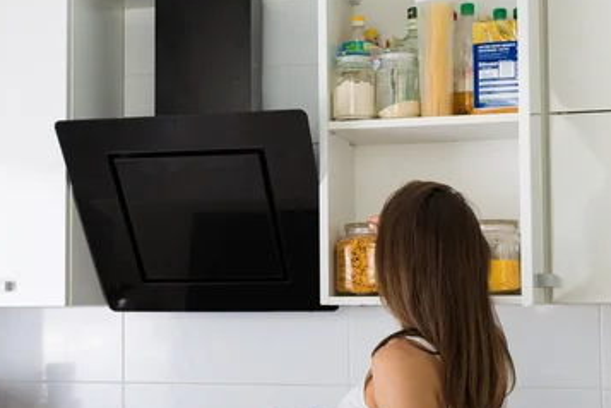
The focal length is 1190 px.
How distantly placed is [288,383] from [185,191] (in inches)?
20.6

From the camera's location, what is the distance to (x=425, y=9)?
2393 mm

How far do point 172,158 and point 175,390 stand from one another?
0.60m

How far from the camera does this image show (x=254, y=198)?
2492mm

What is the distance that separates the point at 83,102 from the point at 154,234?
1.09ft

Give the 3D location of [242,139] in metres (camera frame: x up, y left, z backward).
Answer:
(0.13, 0.13, -2.43)

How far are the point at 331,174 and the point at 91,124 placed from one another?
510 millimetres

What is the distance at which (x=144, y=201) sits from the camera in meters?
2.55

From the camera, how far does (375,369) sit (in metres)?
1.76

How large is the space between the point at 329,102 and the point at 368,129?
0.10m

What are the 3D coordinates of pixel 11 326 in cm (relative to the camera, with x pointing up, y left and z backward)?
(-30, 72, -288)

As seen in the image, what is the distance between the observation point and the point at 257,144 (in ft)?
7.97

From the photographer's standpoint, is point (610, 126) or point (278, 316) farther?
point (278, 316)

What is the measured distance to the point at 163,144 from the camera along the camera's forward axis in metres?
2.48

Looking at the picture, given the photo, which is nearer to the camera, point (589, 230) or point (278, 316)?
point (589, 230)

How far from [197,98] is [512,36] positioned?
2.22 feet

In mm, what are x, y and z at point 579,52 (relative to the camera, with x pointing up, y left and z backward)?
(291, -527, -2310)

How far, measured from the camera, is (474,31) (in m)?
2.39

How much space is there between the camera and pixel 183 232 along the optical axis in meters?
2.57

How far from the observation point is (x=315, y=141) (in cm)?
267
